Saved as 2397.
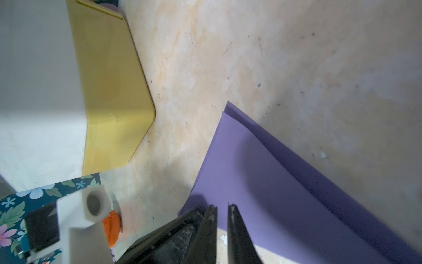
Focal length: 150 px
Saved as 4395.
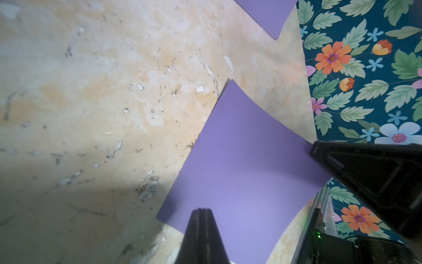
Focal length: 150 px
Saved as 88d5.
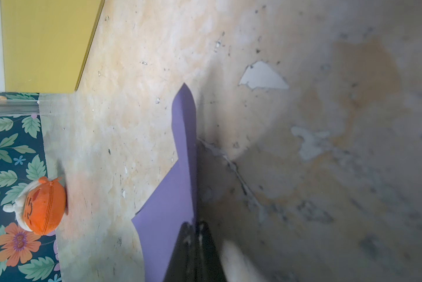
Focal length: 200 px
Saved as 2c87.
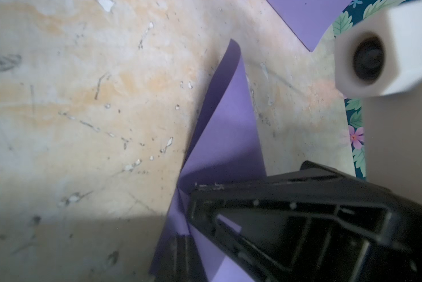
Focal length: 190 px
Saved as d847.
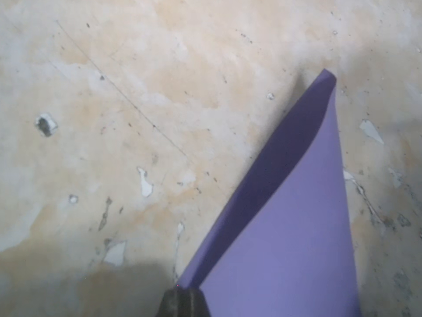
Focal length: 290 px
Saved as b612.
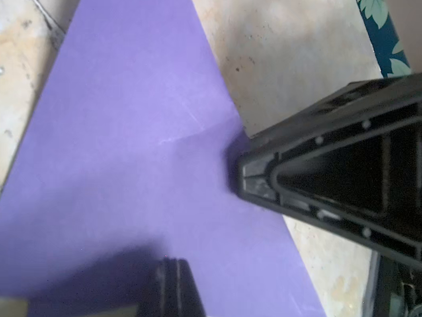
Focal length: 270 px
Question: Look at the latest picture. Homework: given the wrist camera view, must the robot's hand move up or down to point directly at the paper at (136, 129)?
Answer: up

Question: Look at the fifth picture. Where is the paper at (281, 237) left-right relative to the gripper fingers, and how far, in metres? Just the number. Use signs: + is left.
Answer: -0.035

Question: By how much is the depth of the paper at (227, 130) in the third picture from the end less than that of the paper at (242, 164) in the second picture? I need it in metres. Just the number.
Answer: 0.036

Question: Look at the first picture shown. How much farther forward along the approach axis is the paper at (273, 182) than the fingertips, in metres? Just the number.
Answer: 0.013

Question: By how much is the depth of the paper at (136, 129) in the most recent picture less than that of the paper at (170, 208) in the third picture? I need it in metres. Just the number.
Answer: 0.026

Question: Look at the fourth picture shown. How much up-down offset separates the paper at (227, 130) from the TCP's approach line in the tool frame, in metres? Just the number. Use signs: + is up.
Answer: 0.039

